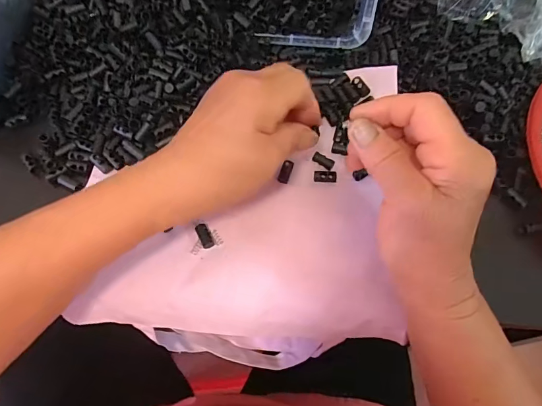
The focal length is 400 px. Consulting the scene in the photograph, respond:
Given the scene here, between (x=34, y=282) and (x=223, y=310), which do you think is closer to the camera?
(x=34, y=282)

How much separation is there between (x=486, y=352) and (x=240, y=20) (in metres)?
0.33

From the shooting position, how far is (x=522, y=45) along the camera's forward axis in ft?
1.21

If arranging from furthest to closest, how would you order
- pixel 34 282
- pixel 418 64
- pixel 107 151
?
pixel 418 64, pixel 107 151, pixel 34 282

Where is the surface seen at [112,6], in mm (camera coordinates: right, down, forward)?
(-146, -181, 365)

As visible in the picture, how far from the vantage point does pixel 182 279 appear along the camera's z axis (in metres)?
0.29

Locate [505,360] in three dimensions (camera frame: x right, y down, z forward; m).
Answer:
(0.138, 0.092, 0.233)

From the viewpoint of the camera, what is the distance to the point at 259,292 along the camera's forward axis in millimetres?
287

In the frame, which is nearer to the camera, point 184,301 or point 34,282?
point 34,282

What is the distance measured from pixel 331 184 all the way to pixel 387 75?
0.372 ft

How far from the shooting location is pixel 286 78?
246 mm

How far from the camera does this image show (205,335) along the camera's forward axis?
392 mm

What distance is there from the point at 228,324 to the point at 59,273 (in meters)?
0.12

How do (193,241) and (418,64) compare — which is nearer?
(193,241)

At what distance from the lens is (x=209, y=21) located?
0.37m

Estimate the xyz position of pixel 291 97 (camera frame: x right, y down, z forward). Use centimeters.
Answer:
(1.3, -6.6, 24.8)

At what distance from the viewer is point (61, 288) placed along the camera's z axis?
0.24 meters

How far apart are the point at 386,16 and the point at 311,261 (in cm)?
27.4

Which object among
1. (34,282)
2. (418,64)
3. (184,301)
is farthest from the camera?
(418,64)

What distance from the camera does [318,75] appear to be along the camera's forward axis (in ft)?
1.18

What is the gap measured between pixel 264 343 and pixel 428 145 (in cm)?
26.2

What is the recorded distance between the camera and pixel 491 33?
1.235 ft

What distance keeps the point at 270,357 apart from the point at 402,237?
0.743 feet
